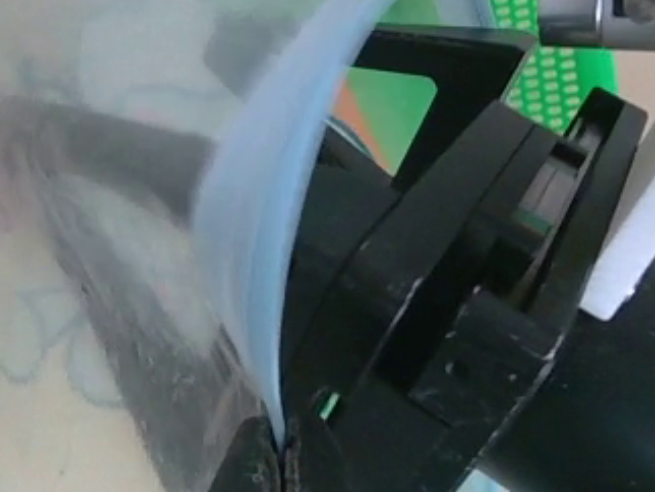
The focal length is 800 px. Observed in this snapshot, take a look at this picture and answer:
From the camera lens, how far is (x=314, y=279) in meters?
0.112

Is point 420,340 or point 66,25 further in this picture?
point 66,25

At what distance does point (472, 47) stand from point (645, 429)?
0.088 meters

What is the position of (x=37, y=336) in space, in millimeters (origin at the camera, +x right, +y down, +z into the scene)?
(-128, 40, 345)

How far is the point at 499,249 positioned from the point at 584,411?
31mm

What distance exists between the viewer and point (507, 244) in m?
0.116

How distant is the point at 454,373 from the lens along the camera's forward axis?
0.361ft

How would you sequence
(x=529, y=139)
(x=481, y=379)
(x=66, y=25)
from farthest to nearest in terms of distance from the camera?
1. (x=66, y=25)
2. (x=529, y=139)
3. (x=481, y=379)

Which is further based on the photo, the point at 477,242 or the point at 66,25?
the point at 66,25

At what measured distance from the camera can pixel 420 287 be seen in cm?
11.2

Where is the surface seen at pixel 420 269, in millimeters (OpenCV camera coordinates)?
(12, 3, 109)

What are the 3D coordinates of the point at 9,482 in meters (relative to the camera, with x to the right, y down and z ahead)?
(-0.137, 0.102, 0.340)

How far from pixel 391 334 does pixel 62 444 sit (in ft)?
0.941

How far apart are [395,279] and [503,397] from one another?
2.1cm

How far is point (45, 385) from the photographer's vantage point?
348 millimetres

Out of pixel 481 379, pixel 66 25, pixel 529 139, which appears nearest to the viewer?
pixel 481 379

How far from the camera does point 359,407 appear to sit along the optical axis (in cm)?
11.5

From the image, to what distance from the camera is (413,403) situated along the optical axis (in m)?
0.113

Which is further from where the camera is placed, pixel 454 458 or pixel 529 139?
pixel 529 139

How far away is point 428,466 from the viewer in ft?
0.381

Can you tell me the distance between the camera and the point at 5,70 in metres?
0.329

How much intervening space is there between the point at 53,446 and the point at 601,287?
29.3cm
